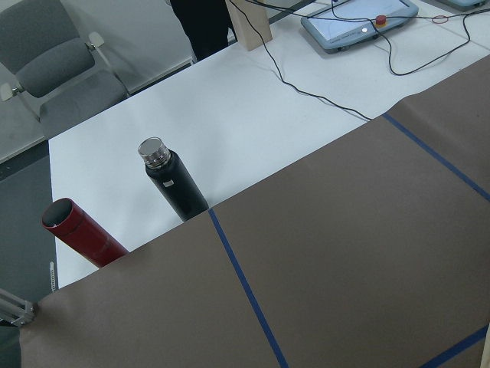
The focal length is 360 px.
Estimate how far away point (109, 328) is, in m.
0.598
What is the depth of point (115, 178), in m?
0.982
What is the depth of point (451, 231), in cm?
54.3
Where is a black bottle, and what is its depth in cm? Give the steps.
Position in the image: (167, 172)
Endpoints: (157, 187), (185, 168)
Size in the image = sqrt((185 - 157)^2 + (187 - 168)^2) = 34 px
True size: about 6.7 cm
Depth = focal length * true size / size in the image = 360 * 6.7 / 34 = 70.9 cm
